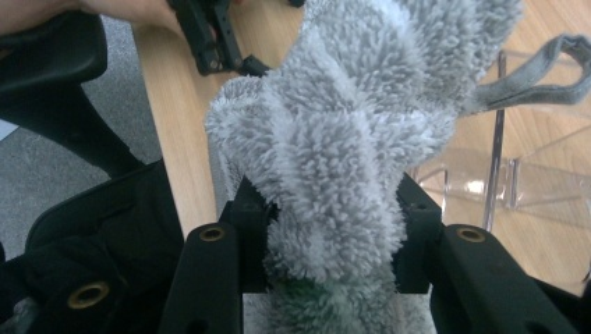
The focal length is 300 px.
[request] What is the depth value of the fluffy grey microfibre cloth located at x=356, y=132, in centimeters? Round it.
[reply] 7 cm.
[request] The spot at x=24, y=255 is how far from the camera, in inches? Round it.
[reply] 13 in.
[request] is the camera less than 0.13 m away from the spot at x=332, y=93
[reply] Yes.
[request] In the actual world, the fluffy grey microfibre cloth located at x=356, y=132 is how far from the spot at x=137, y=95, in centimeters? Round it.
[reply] 110 cm.
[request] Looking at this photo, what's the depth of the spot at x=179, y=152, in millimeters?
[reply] 280 mm.
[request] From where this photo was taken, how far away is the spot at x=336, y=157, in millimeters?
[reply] 71 mm.
